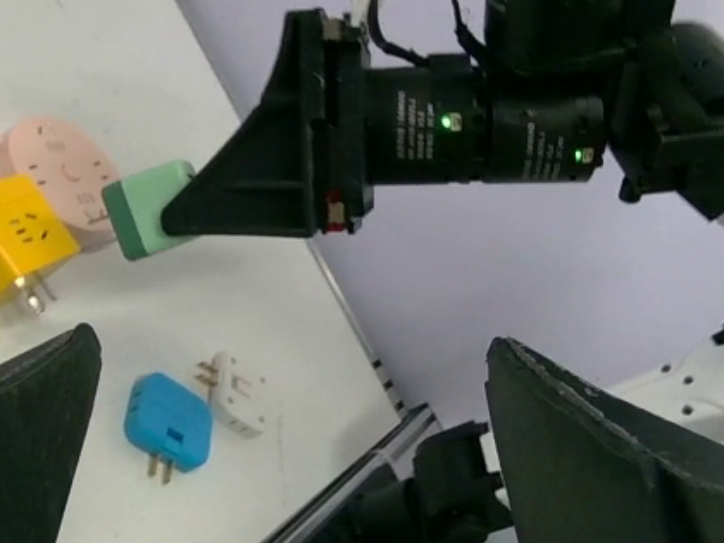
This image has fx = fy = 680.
Prompt: Give me the range from the camera to point (649, 152). (Unit: centimeters) Roughly is fine. Answer in JSON.
Response: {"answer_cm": 29}

Prompt: Checking: how far is point (445, 221) from my camera right now in centimeters? Roughly is fine. Answer in JSON.
Response: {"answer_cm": 85}

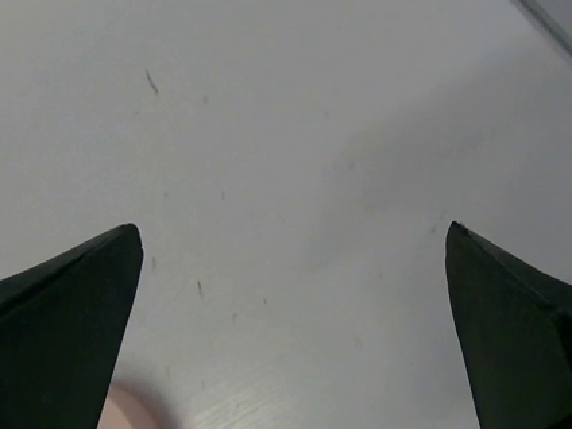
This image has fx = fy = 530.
Prompt: Give me the range from the camera to point (30, 238). (Unit: centimeters) Roughly is fine. Answer in JSON.
Response: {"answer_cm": 37}

Prompt: Checking: how far is point (87, 308) from my camera right now in centimeters? Roughly is fine. Answer in JSON.
Response: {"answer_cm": 12}

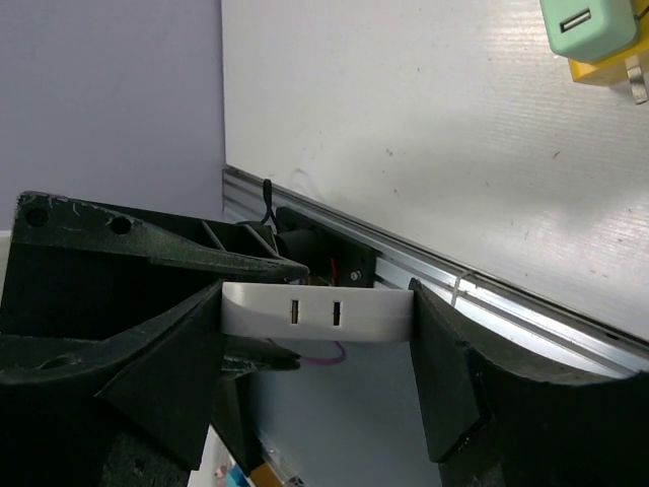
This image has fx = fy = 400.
Prompt: Give me the range from the camera to point (34, 359). (Unit: centimeters) Roughly is fine. Answer in JSON.
Response: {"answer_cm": 16}

Prompt: Checking: how far is point (87, 259) from my camera right now in centimeters? Roughly is fine. Answer in JSON.
Response: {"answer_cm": 18}

